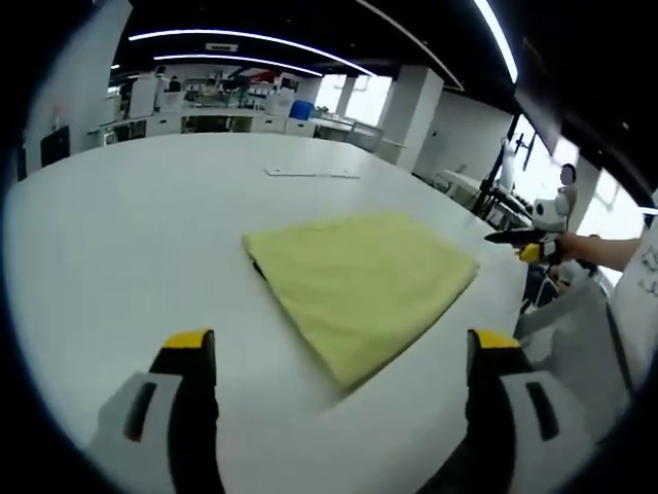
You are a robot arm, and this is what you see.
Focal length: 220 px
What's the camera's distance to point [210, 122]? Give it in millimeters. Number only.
2461
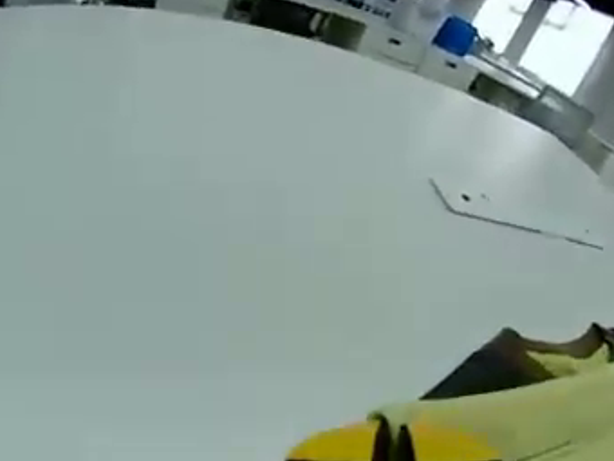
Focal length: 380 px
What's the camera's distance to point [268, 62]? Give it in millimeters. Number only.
523
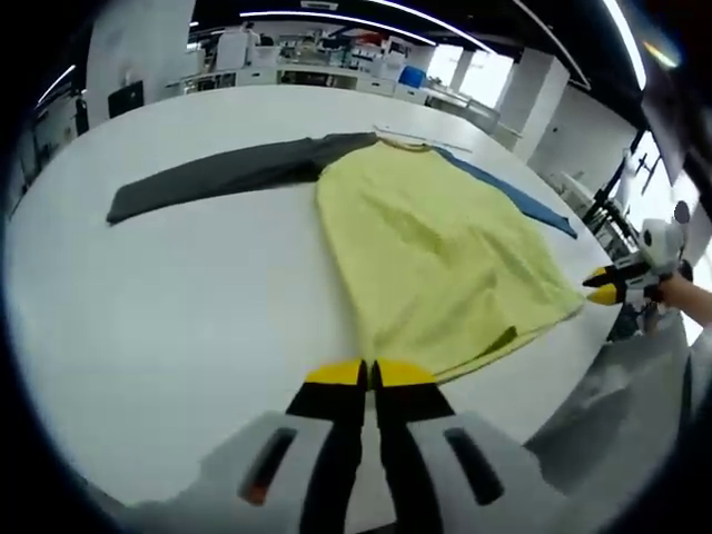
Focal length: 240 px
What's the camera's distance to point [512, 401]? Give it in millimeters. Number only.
145
